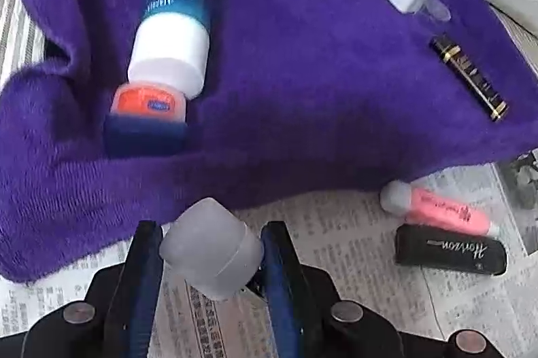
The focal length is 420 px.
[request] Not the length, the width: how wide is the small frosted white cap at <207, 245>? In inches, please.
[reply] About 1.1 inches.
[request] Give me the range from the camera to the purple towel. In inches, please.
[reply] About 9.3 inches.
